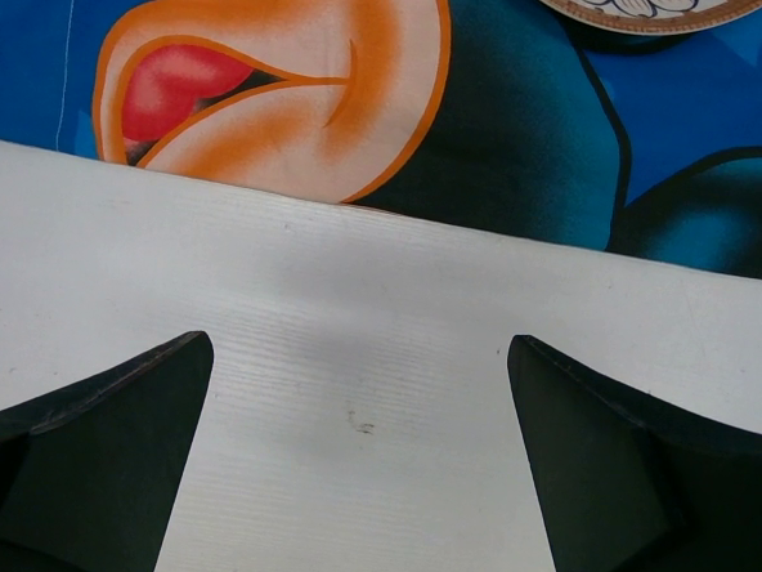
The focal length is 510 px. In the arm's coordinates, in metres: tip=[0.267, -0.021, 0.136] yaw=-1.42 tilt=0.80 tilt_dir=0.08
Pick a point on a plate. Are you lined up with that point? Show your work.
Plate: at (645, 1)
Where the gripper would land if it went straight down: (353, 298)
Error right in the image ≈ 0.144 m
Error up in the image ≈ 0.148 m
Image right, in the arm's axes = (cos(yaw), sin(yaw)) = (cos(-1.42), sin(-1.42)) = (0.150, -0.989)
Image up, in the arm's axes = (-sin(yaw), cos(yaw)) = (0.989, 0.150)
Move = error right * image right + error up * image up = 0.144 * (0.150, -0.989) + 0.148 * (0.989, 0.150) = (0.168, -0.120) m
New position = tip + move = (0.267, -0.021) + (0.168, -0.120) = (0.435, -0.141) m
Distance to move = sqrt(0.168^2 + (-0.120)^2) = 0.206 m
Lined up (within 0.02 m)? 0.206 >= 0.02, so no
